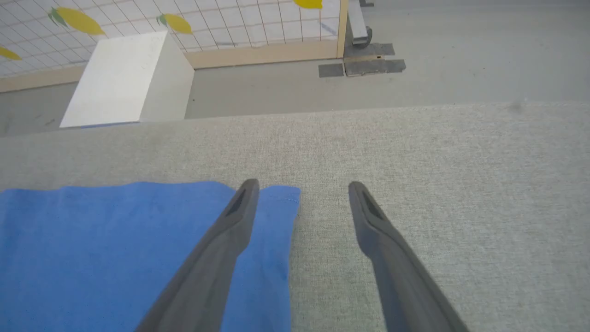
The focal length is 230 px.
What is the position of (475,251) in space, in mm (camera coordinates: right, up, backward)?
(114, -55, -140)

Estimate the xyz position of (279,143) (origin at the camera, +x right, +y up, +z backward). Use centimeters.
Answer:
(-1.3, 1.9, -19.6)

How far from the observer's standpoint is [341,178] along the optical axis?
0.171 meters

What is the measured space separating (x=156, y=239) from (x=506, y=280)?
22.8cm

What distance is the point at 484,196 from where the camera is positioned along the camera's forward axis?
0.505ft

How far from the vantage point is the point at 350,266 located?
14.2cm

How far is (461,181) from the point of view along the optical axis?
0.160 m

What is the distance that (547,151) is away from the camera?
165 millimetres

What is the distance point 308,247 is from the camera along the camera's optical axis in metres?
0.149

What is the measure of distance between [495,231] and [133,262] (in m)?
0.242

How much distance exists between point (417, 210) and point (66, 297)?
246 millimetres

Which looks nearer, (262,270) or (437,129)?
(262,270)

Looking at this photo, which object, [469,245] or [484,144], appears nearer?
[469,245]

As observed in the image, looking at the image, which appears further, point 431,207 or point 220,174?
point 220,174

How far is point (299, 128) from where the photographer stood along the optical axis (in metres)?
0.200

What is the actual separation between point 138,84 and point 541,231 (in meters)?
0.709

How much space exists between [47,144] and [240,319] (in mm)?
285

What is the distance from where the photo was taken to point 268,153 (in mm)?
192

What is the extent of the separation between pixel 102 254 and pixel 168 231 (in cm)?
4.9

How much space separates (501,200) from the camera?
0.498 ft

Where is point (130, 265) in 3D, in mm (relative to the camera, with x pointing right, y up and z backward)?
(-112, -69, -151)
